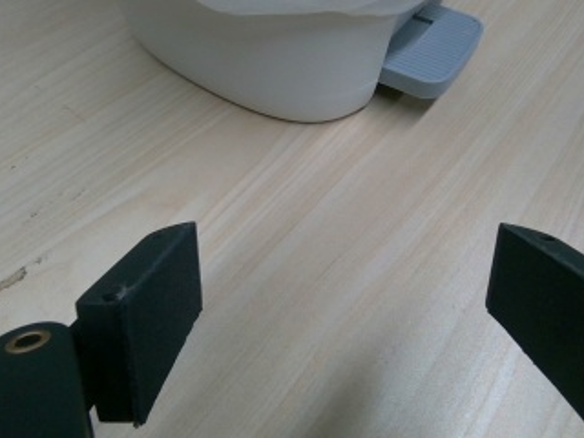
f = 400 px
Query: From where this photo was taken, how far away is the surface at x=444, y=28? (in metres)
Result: Close to 0.222 m.
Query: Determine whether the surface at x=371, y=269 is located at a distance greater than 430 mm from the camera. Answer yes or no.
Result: no
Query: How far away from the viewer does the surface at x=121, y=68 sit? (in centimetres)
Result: Maybe 24.6 cm.
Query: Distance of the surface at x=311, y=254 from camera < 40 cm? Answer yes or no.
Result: yes
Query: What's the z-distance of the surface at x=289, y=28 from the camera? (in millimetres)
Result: The camera is 167 mm from the surface at x=289, y=28.
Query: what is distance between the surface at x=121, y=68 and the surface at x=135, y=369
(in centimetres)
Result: About 22.6 cm, straight-line.
